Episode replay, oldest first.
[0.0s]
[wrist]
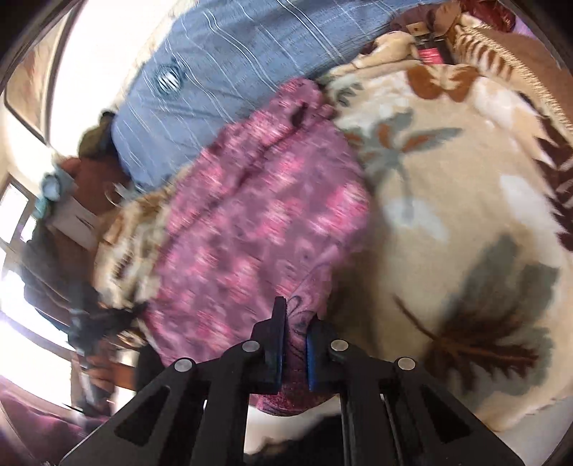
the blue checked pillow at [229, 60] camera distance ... 0.362 meters.
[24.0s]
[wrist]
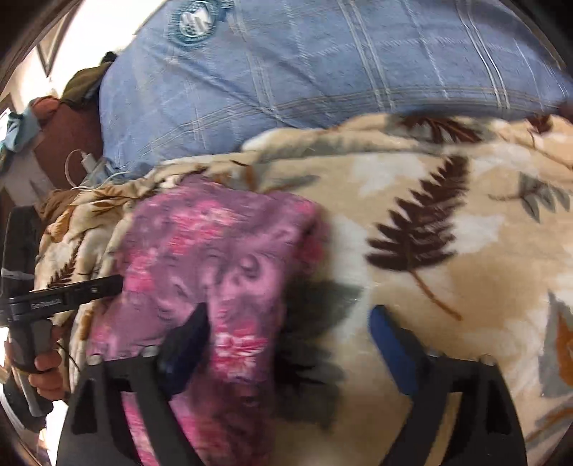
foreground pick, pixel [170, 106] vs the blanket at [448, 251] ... The blanket at [448, 251].
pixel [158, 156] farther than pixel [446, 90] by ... 0.220 meters.
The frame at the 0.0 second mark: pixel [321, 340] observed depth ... 0.084 meters.
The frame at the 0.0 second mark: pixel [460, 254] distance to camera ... 0.115 meters.
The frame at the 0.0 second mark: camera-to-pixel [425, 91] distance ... 0.173 meters.
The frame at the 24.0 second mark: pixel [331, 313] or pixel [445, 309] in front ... Pixel [445, 309].
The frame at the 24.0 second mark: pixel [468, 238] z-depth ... 0.112 meters.
